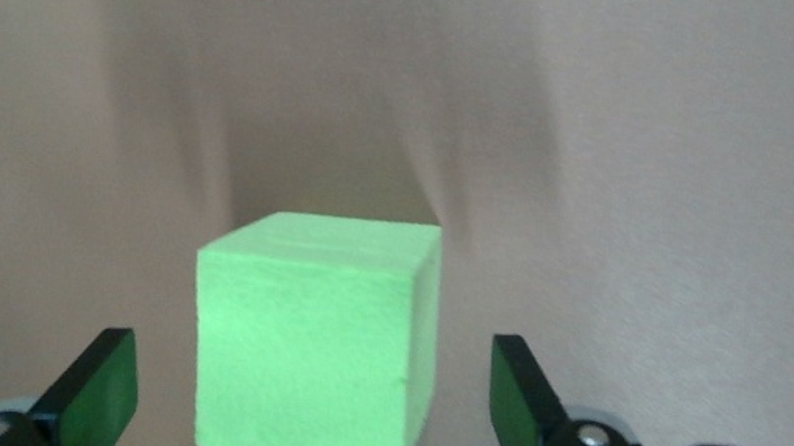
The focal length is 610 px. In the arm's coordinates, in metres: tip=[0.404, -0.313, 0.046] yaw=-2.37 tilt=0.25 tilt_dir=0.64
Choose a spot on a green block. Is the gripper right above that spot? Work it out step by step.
Green block: pixel (319, 342)
Spot straight below the gripper: (314, 366)
Offset right in the picture: about 0.003 m
Offset up in the picture: about 0.009 m
Picture right, in the arm's axes = (cos(yaw), sin(yaw)) = (cos(-2.37), sin(-2.37)) = (-0.717, -0.697)
Picture up, in the arm's axes = (-sin(yaw), cos(yaw)) = (0.697, -0.717)
Move = offset right * picture right + offset up * picture up = 0.003 * (-0.717, -0.697) + 0.009 * (0.697, -0.717) = (0.004, -0.009) m
Target = tip + move = (0.404, -0.313) + (0.004, -0.009) = (0.408, -0.322) m
Length of the move = sqrt(0.004^2 + (-0.009)^2) = 0.010 m
Lined up (within 0.02 m)? 0.010 < 0.02, so yes
